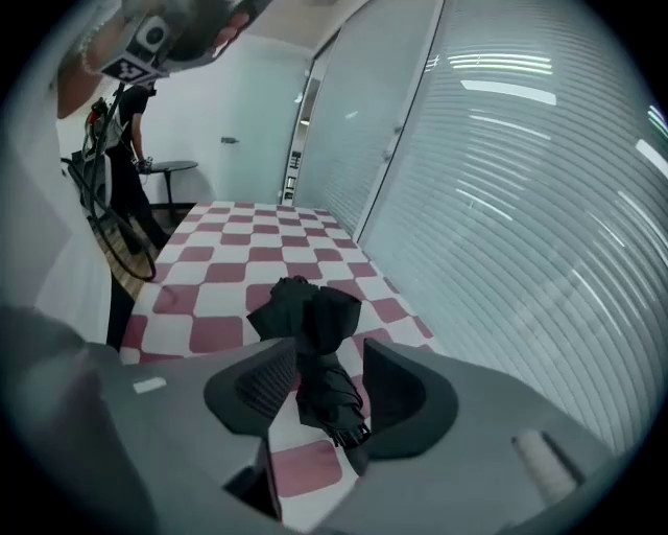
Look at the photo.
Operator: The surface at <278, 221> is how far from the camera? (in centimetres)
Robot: 58.3 cm.
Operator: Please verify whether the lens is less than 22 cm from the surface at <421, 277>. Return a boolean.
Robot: False
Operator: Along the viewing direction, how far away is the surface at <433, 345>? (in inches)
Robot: 12.9 in.
